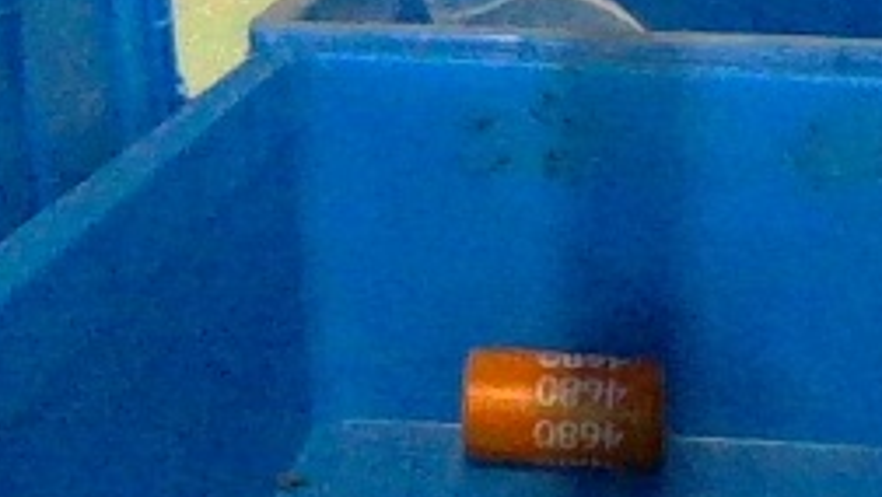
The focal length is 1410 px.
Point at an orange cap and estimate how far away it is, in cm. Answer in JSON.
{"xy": [537, 404], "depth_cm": 54.6}
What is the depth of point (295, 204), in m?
0.540
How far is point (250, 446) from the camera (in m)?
0.498
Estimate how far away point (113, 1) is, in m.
0.878
